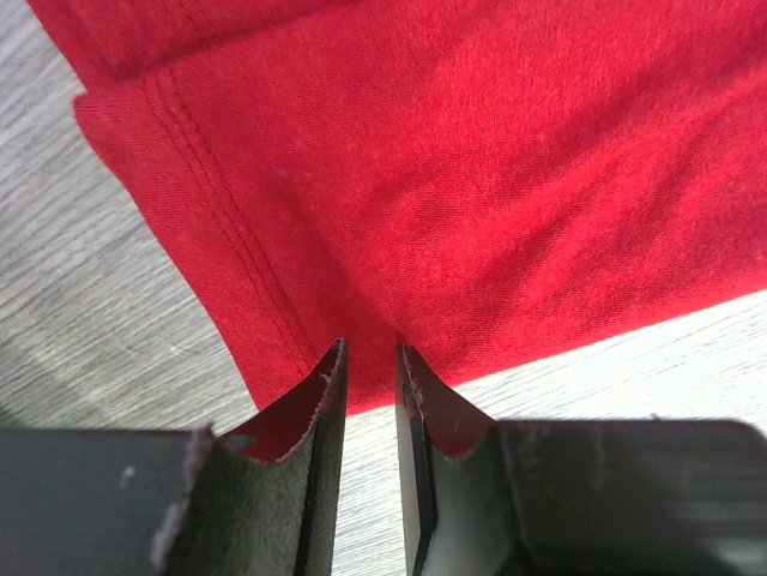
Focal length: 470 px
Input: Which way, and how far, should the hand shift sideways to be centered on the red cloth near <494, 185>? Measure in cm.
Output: 3.2 to the right
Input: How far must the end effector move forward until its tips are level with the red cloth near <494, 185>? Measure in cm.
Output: 1.7
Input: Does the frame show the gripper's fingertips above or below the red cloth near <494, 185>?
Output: below
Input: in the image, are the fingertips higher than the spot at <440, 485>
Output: yes
